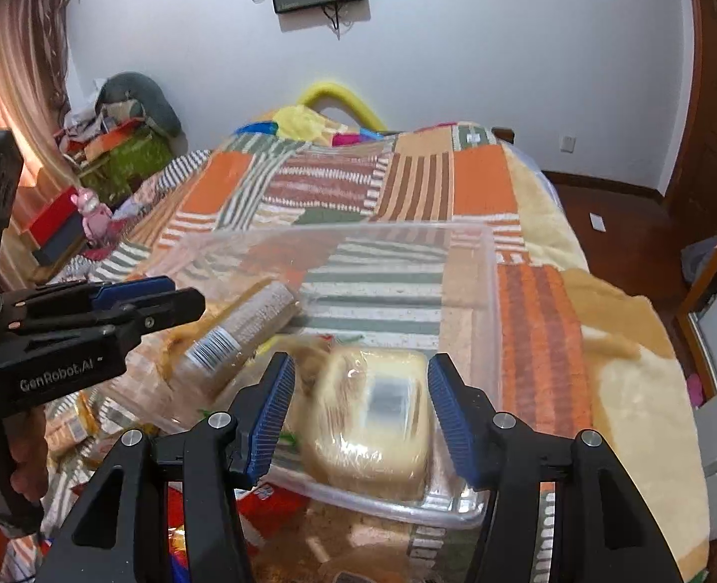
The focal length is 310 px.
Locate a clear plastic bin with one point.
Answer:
(490, 305)

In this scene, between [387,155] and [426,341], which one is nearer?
[426,341]

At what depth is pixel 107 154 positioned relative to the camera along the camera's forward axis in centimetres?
101.6

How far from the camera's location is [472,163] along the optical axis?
0.476 m

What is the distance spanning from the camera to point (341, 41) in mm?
1040

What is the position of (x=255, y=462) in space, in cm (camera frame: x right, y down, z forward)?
(-2.6, 4.3, 6.7)

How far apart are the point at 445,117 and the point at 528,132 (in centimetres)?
44.6

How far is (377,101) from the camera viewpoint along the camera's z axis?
1.255 meters

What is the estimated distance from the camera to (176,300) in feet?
0.449

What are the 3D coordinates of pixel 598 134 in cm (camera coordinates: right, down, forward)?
(129.0, -83.8, 112.5)

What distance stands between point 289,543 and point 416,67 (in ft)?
5.016

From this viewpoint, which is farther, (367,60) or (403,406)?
(367,60)

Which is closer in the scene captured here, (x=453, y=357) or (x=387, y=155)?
(x=453, y=357)

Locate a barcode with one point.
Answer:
(373, 415)

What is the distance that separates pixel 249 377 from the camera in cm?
17.7

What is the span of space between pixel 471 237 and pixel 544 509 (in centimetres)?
16.5

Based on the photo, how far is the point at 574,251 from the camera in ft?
1.139

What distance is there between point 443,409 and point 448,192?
435 mm

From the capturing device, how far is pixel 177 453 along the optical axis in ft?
0.212
